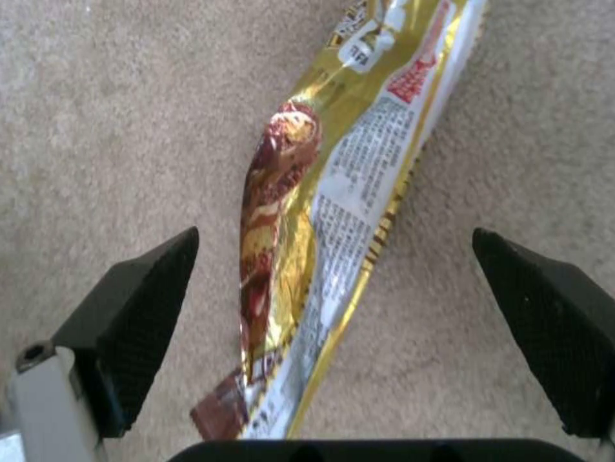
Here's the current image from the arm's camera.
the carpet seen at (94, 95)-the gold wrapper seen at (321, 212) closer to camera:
the gold wrapper
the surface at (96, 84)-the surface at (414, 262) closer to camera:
the surface at (414, 262)
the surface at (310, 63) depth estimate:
166 millimetres
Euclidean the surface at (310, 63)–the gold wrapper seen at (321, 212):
63 millimetres
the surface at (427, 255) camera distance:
157 millimetres
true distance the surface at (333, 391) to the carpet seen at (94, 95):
193 millimetres
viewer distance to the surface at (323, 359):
149 millimetres
